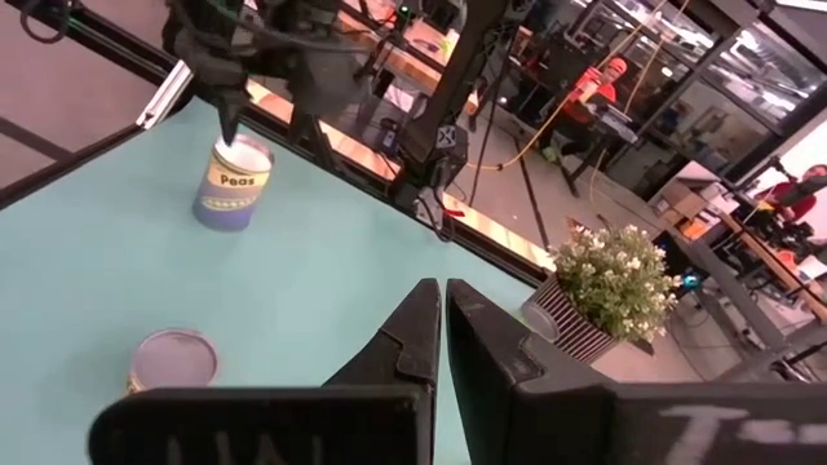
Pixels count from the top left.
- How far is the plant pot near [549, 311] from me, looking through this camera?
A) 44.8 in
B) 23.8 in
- B
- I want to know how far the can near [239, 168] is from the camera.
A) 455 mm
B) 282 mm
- A
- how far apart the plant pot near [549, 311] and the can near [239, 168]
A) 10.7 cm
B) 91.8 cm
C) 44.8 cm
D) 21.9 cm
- C
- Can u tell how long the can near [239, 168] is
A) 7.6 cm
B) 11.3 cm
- B
